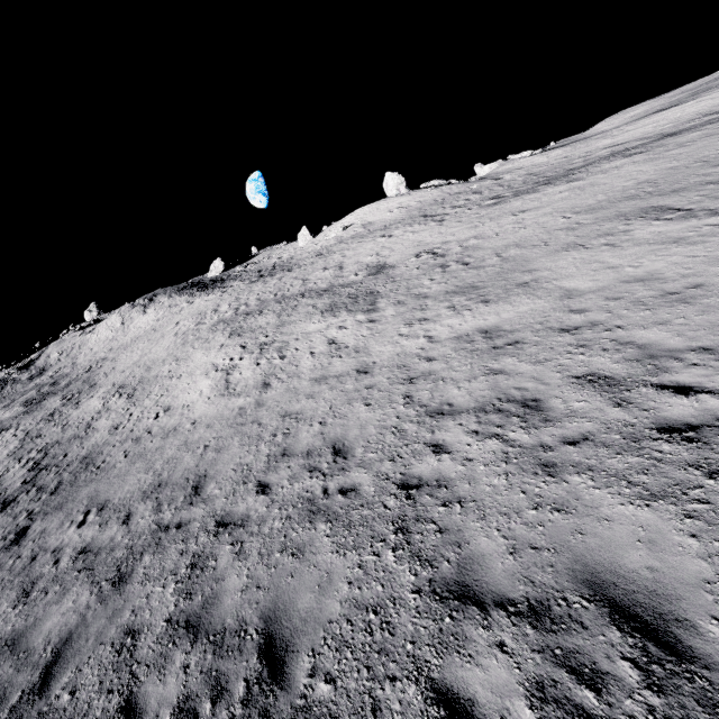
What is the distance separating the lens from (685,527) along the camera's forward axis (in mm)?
4008

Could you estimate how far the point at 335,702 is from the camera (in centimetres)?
379

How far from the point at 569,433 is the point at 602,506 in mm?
1608

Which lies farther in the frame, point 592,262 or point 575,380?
point 592,262

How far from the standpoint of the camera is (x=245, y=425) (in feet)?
38.9

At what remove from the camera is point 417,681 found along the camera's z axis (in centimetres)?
368

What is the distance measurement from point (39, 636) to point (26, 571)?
337 centimetres

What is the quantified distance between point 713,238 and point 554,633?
38.5 feet

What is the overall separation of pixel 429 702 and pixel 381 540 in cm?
214

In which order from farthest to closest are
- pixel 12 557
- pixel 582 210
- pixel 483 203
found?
pixel 483 203 → pixel 582 210 → pixel 12 557

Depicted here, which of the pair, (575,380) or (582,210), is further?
(582,210)

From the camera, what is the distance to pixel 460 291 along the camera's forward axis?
14.4 m

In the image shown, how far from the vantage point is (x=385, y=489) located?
21.6 ft

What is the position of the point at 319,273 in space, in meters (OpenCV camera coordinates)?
(-3.28, -7.07, 29.58)

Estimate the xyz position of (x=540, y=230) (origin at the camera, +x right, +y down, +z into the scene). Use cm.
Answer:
(828, -587, 1641)

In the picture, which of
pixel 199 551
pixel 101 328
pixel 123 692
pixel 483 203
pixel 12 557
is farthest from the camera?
pixel 101 328

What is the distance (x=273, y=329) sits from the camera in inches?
835

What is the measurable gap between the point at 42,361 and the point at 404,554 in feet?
172

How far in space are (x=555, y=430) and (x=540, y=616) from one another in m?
3.21

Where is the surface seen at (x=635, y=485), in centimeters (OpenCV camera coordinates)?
(361, 165, 471)

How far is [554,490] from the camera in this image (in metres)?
5.14

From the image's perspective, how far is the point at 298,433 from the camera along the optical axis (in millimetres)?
9922

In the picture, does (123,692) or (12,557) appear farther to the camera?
(12,557)
